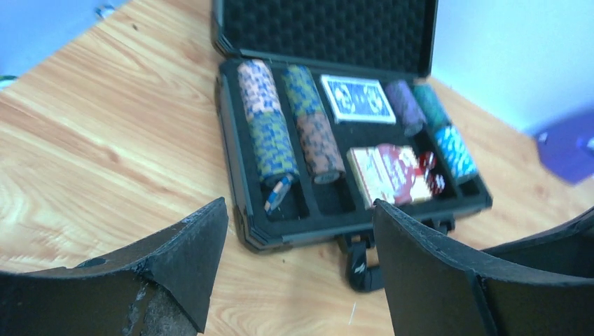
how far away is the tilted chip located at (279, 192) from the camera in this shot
26 cm
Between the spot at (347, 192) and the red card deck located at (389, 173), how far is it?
5 cm
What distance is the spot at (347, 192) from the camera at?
31 cm
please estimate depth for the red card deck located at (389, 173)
32 cm
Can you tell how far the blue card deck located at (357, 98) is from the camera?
38 cm
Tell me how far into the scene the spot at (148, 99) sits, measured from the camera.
33 cm
